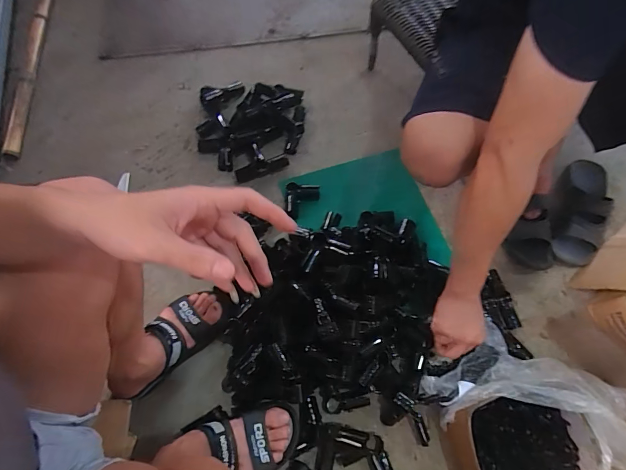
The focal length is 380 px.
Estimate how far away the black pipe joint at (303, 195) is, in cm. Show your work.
Edges: (294, 182), (294, 220)
Real size: about 8.9 cm
Apparent size = 220 - 182 = 38 px
Depth = focal length * real size / apparent size = 380 * 8.9 / 38 = 89.0 cm
